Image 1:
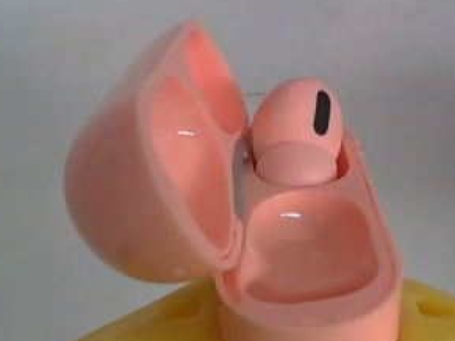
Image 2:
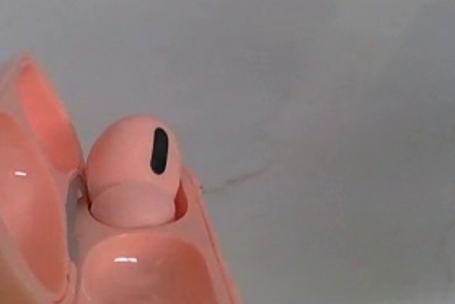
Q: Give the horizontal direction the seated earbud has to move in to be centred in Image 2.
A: right
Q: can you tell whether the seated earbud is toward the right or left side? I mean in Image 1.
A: right
